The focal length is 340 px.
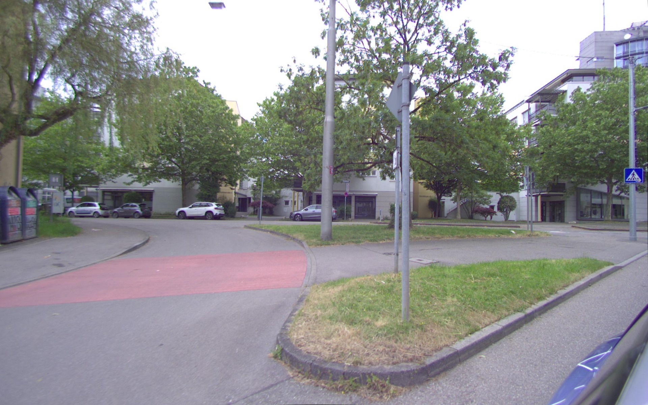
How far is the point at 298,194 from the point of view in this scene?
47.1m

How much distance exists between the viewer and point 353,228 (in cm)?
1499

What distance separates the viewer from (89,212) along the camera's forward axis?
109 ft

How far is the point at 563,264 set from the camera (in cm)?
685

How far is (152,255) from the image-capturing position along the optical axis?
947cm

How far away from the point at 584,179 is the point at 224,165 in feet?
117

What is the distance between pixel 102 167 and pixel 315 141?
26.1 metres

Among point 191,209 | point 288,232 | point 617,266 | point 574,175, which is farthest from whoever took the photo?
point 574,175

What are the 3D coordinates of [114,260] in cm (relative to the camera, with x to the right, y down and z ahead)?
(-530, 155, 866)

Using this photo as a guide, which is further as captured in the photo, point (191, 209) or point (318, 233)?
point (191, 209)

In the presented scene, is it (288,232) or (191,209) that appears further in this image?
(191,209)

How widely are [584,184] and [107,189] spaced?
171ft

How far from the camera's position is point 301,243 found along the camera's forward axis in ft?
39.8

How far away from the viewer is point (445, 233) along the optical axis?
13401mm

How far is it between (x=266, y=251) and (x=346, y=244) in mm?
2668

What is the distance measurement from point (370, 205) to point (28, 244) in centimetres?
3210

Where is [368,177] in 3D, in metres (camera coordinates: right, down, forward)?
(5.64, -2.32, 38.42)

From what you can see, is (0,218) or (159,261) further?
(0,218)

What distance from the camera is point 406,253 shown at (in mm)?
9163

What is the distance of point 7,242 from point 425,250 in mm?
12224

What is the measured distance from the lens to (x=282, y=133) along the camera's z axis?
28675 mm

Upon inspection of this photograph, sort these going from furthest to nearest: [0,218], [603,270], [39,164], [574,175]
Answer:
[39,164] > [574,175] > [0,218] > [603,270]

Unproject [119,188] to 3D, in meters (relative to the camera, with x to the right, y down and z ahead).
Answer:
(-25.08, -1.23, 41.94)
